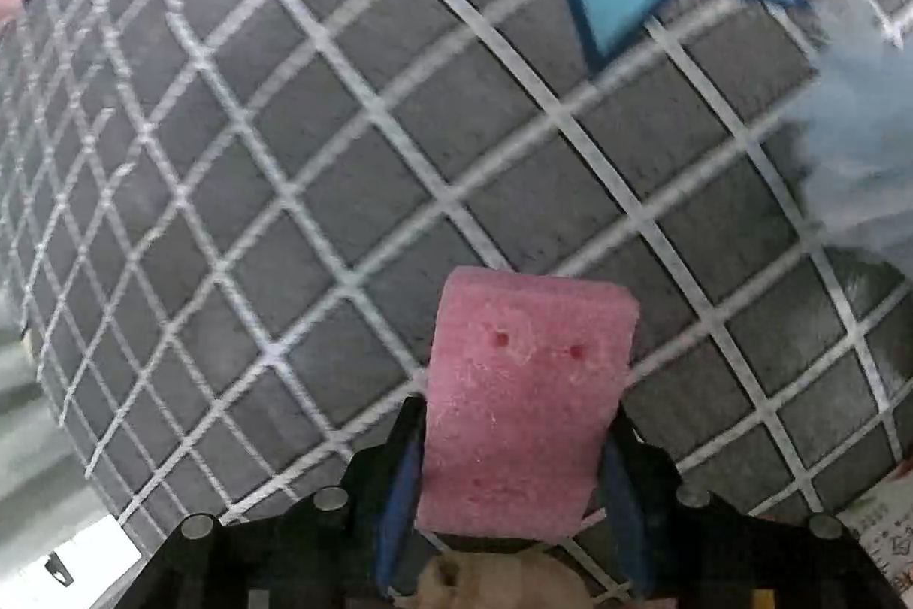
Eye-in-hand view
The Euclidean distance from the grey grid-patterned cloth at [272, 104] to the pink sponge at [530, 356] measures 5 inches.
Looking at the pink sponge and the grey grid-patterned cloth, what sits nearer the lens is the pink sponge.
